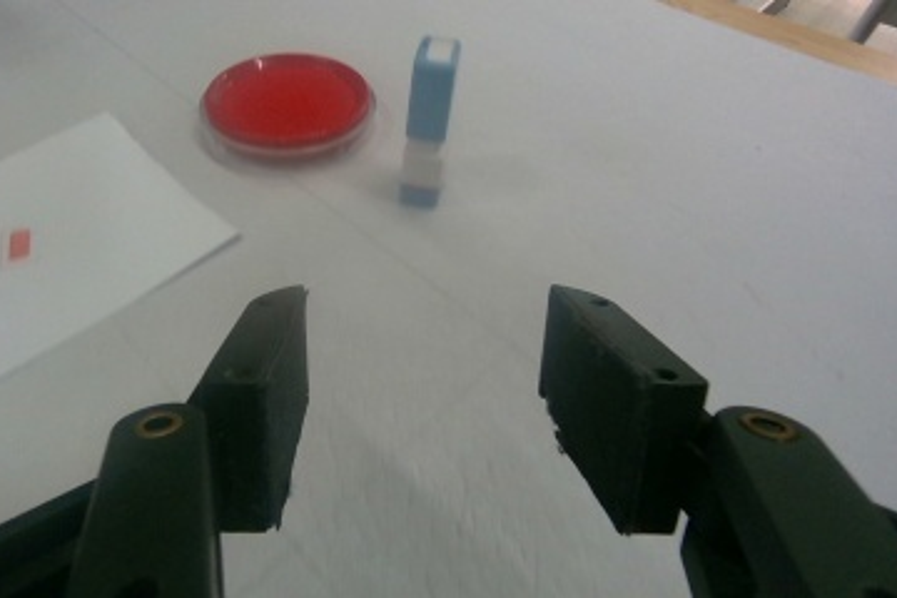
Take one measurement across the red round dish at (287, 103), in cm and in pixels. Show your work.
True span ≈ 7.6 cm
Edge pixels: (203, 103), (372, 103)
Span in the image = 372 − 203 = 169 px
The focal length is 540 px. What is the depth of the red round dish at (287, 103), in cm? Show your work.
Distance from the camera = focal length × true span / span in the image = 540 × 7.6 / 169 = 24.3 cm
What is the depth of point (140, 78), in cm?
28.1
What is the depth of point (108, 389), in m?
0.167
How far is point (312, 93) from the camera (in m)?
0.253
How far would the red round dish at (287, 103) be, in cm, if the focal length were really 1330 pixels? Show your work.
Distance from the camera = focal length × true span / span in the image = 1330 × 7.6 / 169 = 59.8 cm
